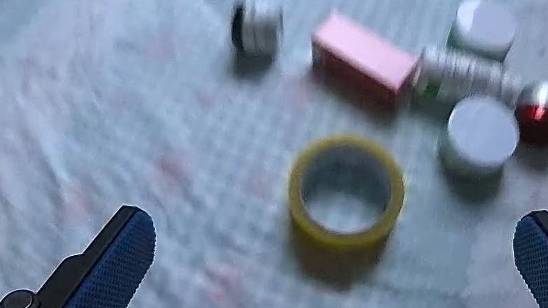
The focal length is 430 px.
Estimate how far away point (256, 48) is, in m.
0.421
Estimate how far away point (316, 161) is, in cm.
34.7
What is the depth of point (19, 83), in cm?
40.2
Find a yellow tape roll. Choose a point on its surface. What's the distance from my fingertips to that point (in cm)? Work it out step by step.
Where the fingertips would meet: pixel (331, 210), depth ~ 13.1 cm
Yellow tape roll: pixel (329, 158), depth ~ 35.6 cm
Forward = object depth - fingertip depth = 35.6 - 13.1 = 22.5 cm
Right of the fingertips ~ -0.2 cm
Down from the fingertips ~ 1.5 cm
Straight-line distance = sqrt(forward**2 + right**2 + down**2) = sqrt(22.5**2 + (-0.2)**2 + 1.5**2) = 22.6 cm
